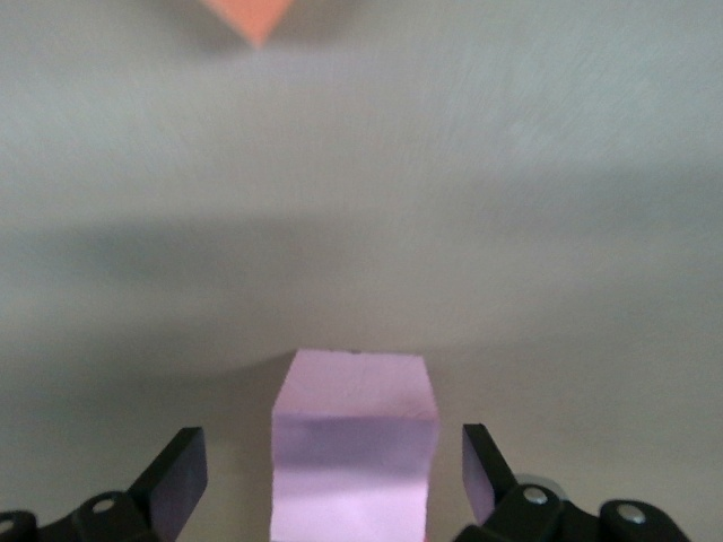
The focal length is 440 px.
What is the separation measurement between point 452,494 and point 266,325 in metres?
0.134

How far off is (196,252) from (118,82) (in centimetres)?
8.0

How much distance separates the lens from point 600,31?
0.599ft

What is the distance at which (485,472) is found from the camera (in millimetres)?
120

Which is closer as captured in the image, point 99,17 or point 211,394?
point 99,17

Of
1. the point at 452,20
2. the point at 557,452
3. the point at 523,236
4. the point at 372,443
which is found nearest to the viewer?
the point at 372,443

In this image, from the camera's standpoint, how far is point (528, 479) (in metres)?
0.230

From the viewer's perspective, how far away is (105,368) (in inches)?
8.56

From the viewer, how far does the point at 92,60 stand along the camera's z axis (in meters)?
0.186

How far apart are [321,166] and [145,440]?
0.168 meters

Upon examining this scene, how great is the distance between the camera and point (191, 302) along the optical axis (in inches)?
8.27

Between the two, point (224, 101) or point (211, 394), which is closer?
point (224, 101)

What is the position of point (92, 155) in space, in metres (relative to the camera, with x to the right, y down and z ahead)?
(-0.123, -0.053, 0.195)

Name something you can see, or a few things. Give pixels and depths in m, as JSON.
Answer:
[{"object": "orange block", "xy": [251, 19], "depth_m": 0.165}]

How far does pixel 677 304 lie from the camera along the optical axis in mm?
210

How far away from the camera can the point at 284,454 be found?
6.21 inches

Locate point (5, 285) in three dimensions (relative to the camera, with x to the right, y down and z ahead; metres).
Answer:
(-0.173, 0.006, 0.209)

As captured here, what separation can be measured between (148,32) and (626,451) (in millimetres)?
305
